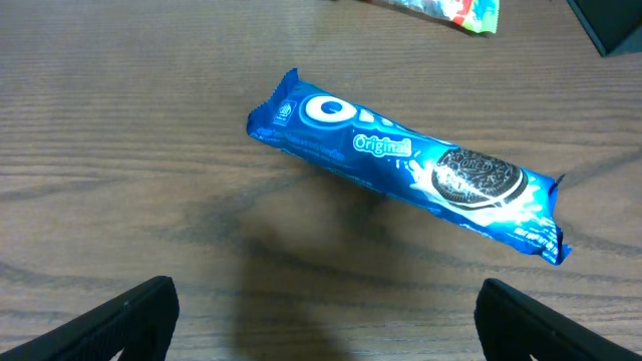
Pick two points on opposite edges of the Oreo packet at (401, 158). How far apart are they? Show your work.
Physical span ~ 17.0 cm
Edge pixels: (266, 101), (555, 223)
Span in pixels = sqrt((555 - 266)**2 + (223 - 101)**2) = 314 px
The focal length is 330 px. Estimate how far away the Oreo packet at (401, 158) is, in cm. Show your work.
Depth = focal length * physical span / span in pixels = 330 * 17.0 / 314 = 17.9 cm
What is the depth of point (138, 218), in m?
0.207
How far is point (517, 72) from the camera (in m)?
0.244
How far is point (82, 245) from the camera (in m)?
0.201
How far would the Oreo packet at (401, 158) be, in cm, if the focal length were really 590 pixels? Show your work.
Depth = focal length * physical span / span in pixels = 590 * 17.0 / 314 = 31.9 cm
